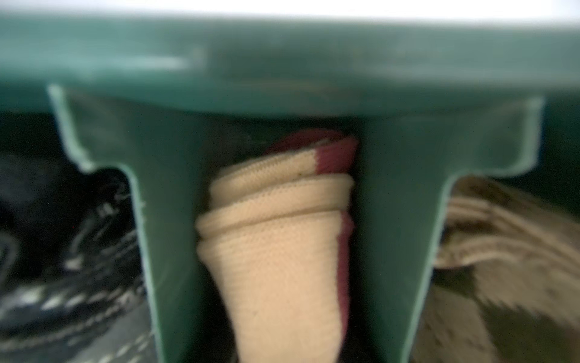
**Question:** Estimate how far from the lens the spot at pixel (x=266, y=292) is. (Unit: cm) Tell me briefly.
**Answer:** The range from the camera to the spot at pixel (x=266, y=292) is 5.7 cm.

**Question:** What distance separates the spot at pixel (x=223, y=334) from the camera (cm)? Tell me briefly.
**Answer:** From the lens, the spot at pixel (x=223, y=334) is about 6.7 cm away.

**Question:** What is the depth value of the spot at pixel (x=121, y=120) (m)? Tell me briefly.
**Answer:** From the lens, the spot at pixel (x=121, y=120) is about 0.048 m away.

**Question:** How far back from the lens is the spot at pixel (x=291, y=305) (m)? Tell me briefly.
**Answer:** From the viewpoint of this photo, the spot at pixel (x=291, y=305) is 0.057 m away.

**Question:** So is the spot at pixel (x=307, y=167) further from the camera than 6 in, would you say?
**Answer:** nope

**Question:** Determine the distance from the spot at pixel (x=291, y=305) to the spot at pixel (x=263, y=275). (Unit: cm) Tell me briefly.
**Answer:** The distance from the spot at pixel (x=291, y=305) to the spot at pixel (x=263, y=275) is 1.1 cm.

